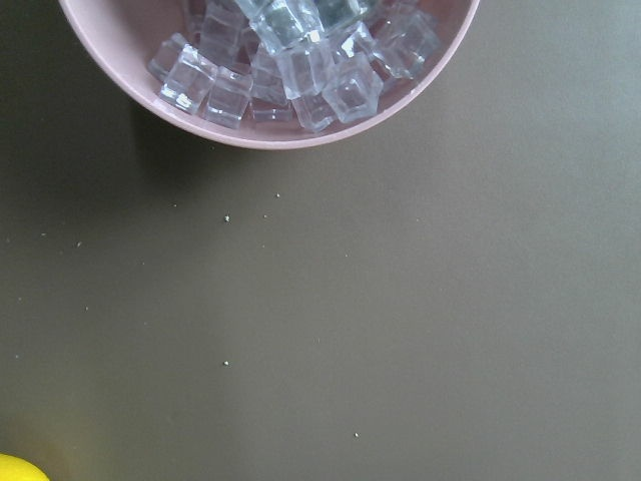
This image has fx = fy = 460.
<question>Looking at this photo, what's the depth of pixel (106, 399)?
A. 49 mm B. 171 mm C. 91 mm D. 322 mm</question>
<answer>D</answer>
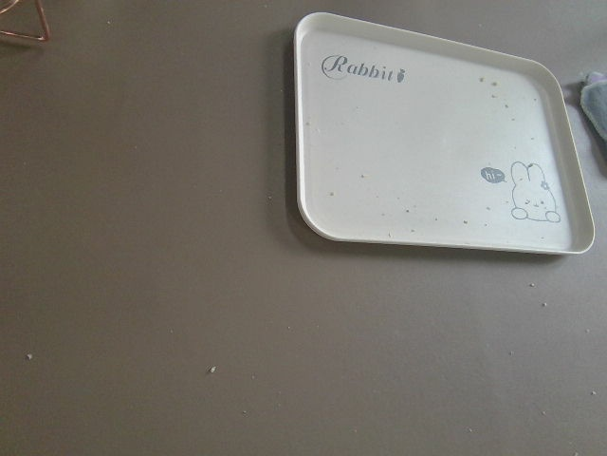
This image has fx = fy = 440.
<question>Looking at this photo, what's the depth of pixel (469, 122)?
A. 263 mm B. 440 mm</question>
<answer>B</answer>
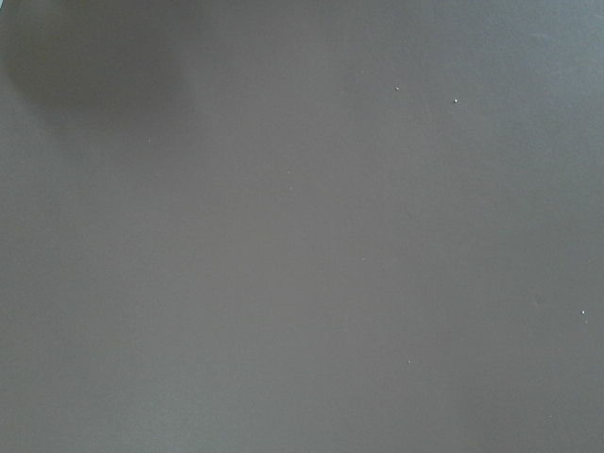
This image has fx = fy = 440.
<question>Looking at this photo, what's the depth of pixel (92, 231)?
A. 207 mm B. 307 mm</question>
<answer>B</answer>
